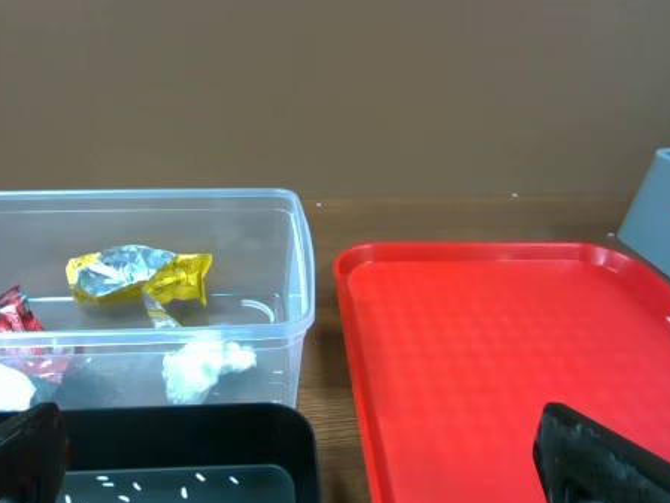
- depth of point 318,494
(Unit: centimeters) A rough figure will do.
- Looks like 22 cm.
- In this picture, how far from the camera is point 243,55 (centimeters)? A rough figure will do.
- 54 cm or so.
- What is the depth value of point 339,164 (centimeters)? A rough figure will do.
- Point 339,164 sits about 62 cm away.
- Depth check: which is nearer the camera, point 141,287 or point 243,166?
- Point 141,287, I think.
- Find the depth of point 270,354. (Unit: centimeters) A rough figure will do.
- That's 25 cm.
- Where along the depth axis is point 6,472, counting from the camera (centimeters)? A rough figure will do.
- It's 7 cm away.
